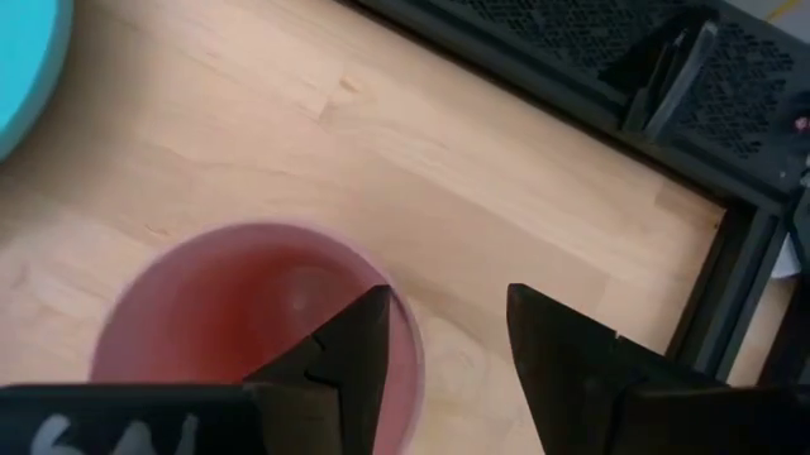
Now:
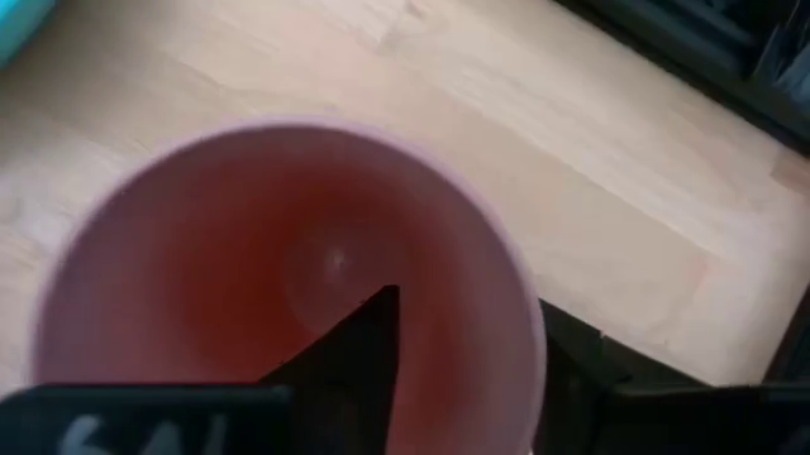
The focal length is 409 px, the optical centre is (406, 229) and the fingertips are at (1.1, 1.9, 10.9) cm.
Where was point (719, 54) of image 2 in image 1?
[598, 110]
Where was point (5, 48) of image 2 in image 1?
[6, 149]
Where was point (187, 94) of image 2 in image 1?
[161, 169]
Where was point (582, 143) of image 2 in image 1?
[495, 188]
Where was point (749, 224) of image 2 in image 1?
[641, 247]
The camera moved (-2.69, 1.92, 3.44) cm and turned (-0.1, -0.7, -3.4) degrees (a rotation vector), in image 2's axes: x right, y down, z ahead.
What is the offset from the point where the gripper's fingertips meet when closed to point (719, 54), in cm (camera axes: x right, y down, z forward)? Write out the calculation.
In image 1: (598, 110)
Lens distortion: small
With the camera's turn undone = (598, 110) rotated by (0.1, 0.7, 3.4) degrees = (611, 120)
Parallax in x = 611 - 719 = -108 px
Pixels from centre = 611 - 406 = 205 px
Depth = (focal length * move right - pixels from centre * move ahead) / parallax = (409 * (-2.69) - 205 * 3.44) / (-108) = (-1100.21 - 705.2) / (-108) = -1805.41 / (-108) = 16.7 cm
Right of the camera ≈ 13.0 cm
Down from the camera ≈ -7.3 cm
Offset = (right, down, depth) - fingertips = (13.0, -7.3, 16.7) - (1.1, 1.9, 10.9) = (11.9, -9.2, 5.8) cm
Between the fingers? no
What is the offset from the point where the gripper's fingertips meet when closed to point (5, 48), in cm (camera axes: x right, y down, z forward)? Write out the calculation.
In image 1: (6, 149)
Lens distortion: small
With the camera's turn undone = (6, 149) rotated by (0.1, 0.7, 3.4) degrees = (21, 126)
Parallax in y = 126 - 48 = 78 px
Pixels from centre = 126 - 229 = -103 px
Depth = (focal length * move down - pixels from centre * move ahead) / parallax = (409 * 1.92 - (-103) * 3.44) / 78 = (785.28 - (-354.32)) / 78 = 1139.6 / 78 = 14.6 cm
Right of the camera ≈ -14.5 cm
Down from the camera ≈ -6.5 cm
Offset = (right, down, depth) - fingertips = (-14.5, -6.5, 14.6) - (1.1, 1.9, 10.9) = (-15.6, -8.4, 3.7) cm
Between the fingers? no
